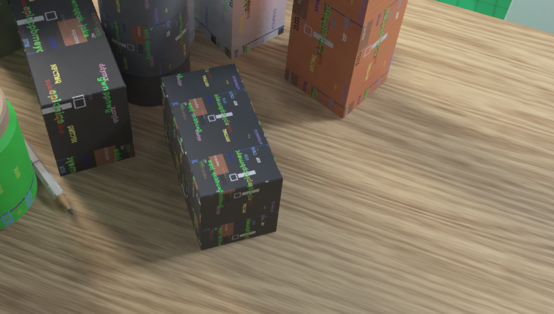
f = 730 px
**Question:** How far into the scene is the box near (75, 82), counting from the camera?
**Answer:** It's 566 millimetres away.

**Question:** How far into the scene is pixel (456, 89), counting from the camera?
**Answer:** The depth is 717 millimetres.

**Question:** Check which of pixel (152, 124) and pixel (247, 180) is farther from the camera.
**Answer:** Pixel (152, 124), I'd say.

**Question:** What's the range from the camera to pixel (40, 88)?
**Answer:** Roughly 560 millimetres from the viewpoint.

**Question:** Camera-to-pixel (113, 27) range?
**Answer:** It's roughly 607 millimetres from the lens.

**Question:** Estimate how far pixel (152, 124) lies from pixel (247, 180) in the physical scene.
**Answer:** I'd say 161 millimetres.

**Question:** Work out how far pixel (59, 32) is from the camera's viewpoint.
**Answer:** Estimated at 598 millimetres.

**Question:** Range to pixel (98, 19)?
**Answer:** About 611 millimetres.

